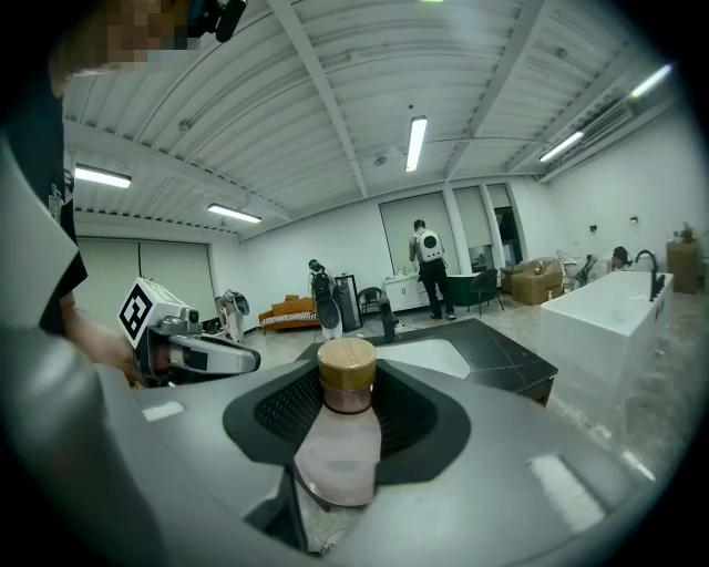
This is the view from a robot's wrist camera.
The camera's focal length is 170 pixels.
Prompt: dist the counter located at x=408, y=294 to the surface at x=298, y=336? Round it. Spell it out.
Response: two hundred forty-one centimetres

Prompt: Is the surface at x=399, y=224 nearer to the camera than the counter located at x=408, y=294, or the other way round?
Response: the counter located at x=408, y=294

Prompt: What is the depth value of the surface at x=261, y=225? Round it. Spell it out.
Response: four hundred seven centimetres

Prompt: Tell me the distance from the viewpoint to the surface at x=276, y=332. Round it. Spell it out.
Response: three hundred eighty-five centimetres

